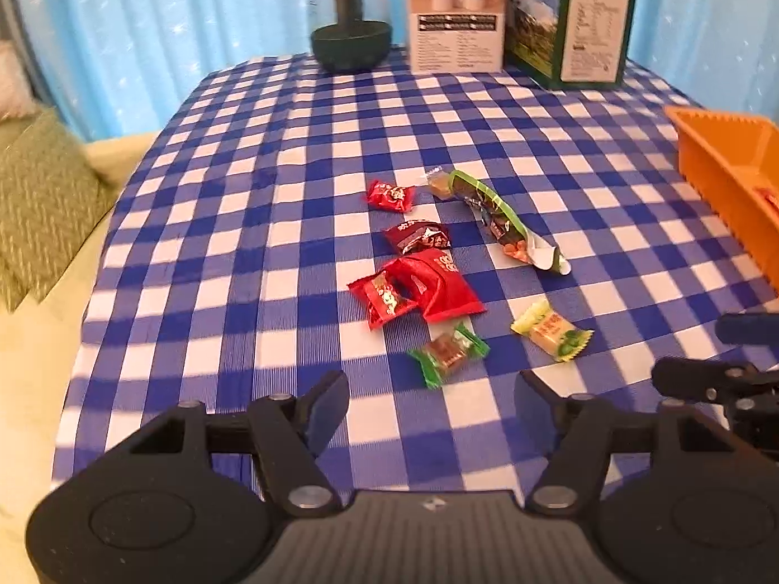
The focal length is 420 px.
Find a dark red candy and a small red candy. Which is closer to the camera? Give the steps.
Dark red candy: pixel (419, 236), depth ≈ 29.8 cm
Small red candy: pixel (390, 195), depth ≈ 33.3 cm
Comparison: 29.8 < 33.3
Answer: dark red candy
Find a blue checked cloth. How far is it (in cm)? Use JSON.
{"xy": [232, 236], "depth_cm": 31.8}
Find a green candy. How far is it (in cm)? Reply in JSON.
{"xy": [449, 350], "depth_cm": 23.6}
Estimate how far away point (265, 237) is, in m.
0.32
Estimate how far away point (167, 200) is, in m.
0.35
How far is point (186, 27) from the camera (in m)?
0.72
